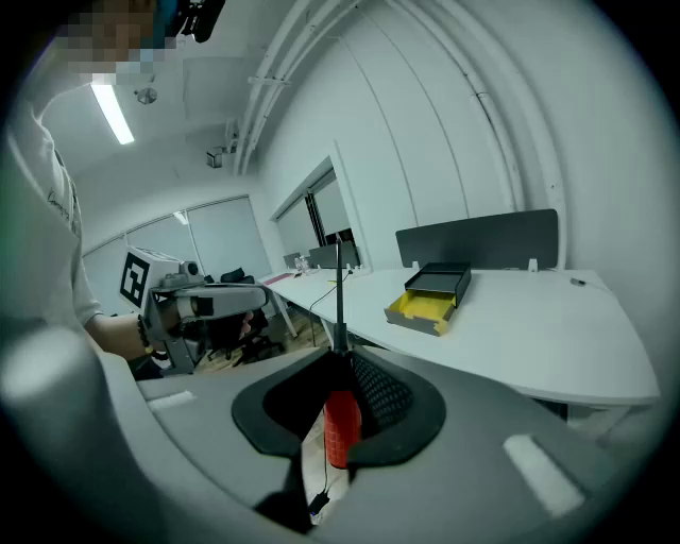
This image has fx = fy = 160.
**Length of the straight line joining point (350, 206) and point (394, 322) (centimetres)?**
102.4

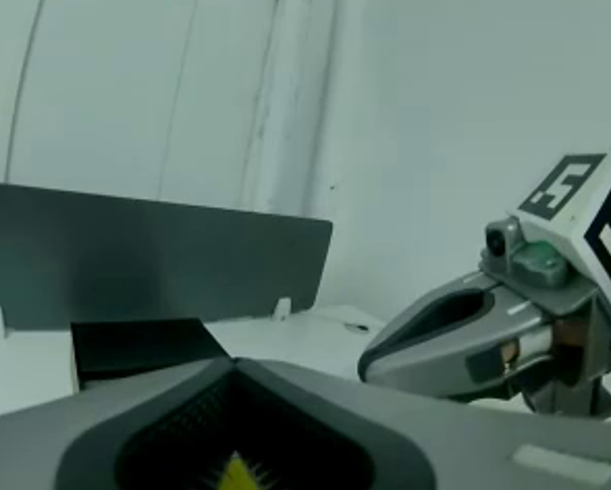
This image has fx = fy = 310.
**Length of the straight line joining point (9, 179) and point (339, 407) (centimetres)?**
62.1

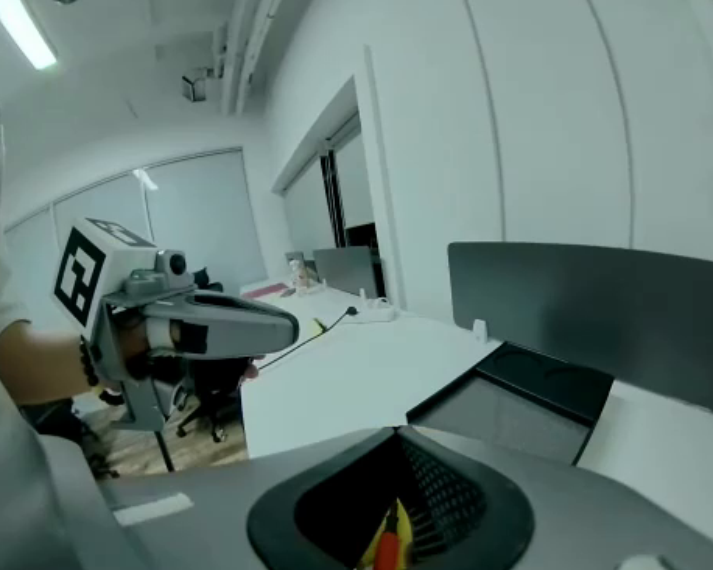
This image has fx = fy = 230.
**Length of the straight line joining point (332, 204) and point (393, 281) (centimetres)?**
101.5

